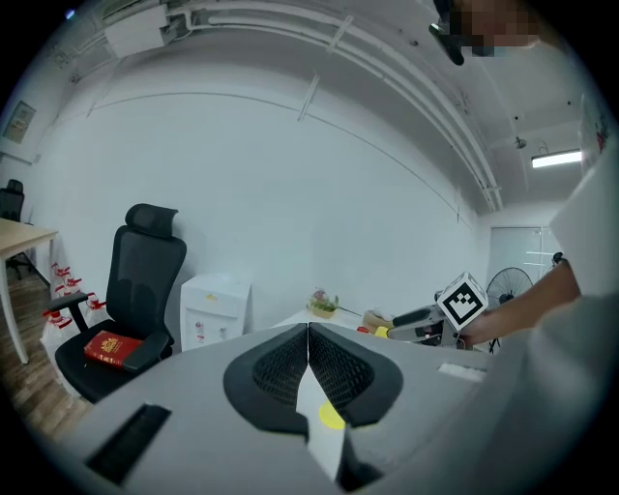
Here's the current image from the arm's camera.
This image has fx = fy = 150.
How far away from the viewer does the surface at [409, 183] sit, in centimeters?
127.6

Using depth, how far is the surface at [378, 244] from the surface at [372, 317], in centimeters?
66.5

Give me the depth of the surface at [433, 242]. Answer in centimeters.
143.0

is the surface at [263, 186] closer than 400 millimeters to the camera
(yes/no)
No.

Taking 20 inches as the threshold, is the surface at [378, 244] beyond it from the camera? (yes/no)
Yes.

